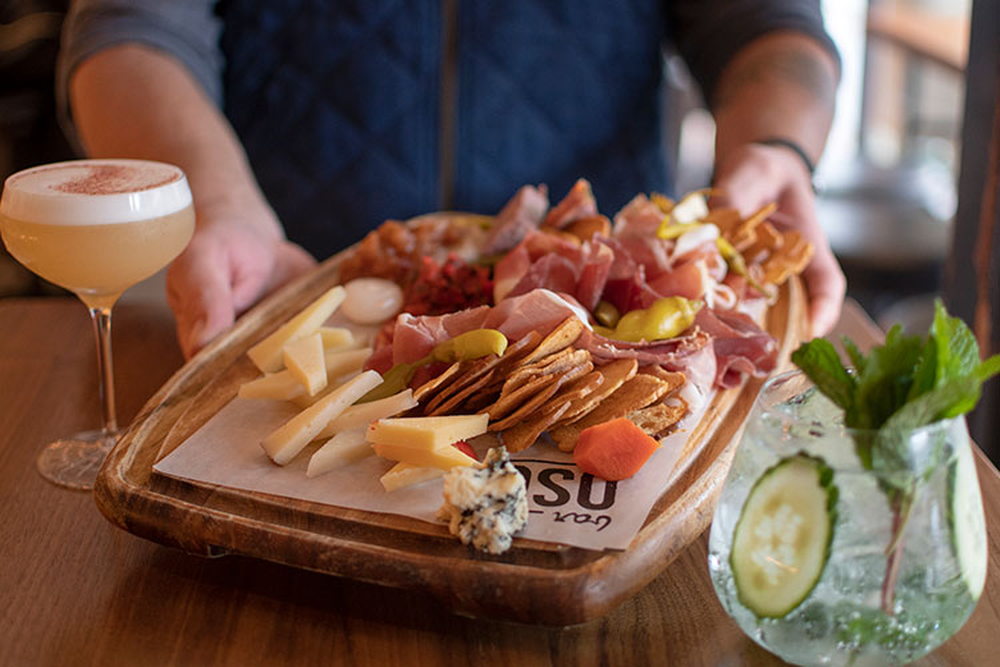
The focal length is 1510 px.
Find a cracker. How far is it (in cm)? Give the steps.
Pixel: (614, 407)
Edge pixels: (555, 440), (663, 380)
Apparent size = sqrt((663 - 555)**2 + (440 - 380)**2) = 124 px
True size ~ 5.8 cm
Distance from the camera = focal length * true size / apparent size = 1510 * 5.8 / 124 = 70.6 cm
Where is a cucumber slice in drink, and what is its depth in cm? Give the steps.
Pixel: (784, 535)
Edge pixels: (759, 615), (808, 456)
Apparent size = sqrt((808 - 759)**2 + (615 - 456)**2) = 166 px
True size ~ 6.0 cm
Distance from the camera = focal length * true size / apparent size = 1510 * 6.0 / 166 = 54.6 cm
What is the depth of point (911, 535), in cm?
53.9
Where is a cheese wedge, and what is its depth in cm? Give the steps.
Pixel: (428, 430)
Edge pixels: (368, 434), (486, 426)
Apparent size = sqrt((486 - 368)**2 + (434 - 426)**2) = 118 px
True size ~ 5.1 cm
Distance from the camera = focal length * true size / apparent size = 1510 * 5.1 / 118 = 65.3 cm
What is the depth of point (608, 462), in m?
0.661
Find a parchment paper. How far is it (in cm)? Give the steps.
Pixel: (362, 484)
Edge pixels: (166, 456), (654, 500)
Apparent size = sqrt((654 - 166)**2 + (500 - 456)**2) = 490 px
True size ~ 21.6 cm
Distance from the camera = focal length * true size / apparent size = 1510 * 21.6 / 490 = 66.6 cm
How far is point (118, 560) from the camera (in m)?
0.660
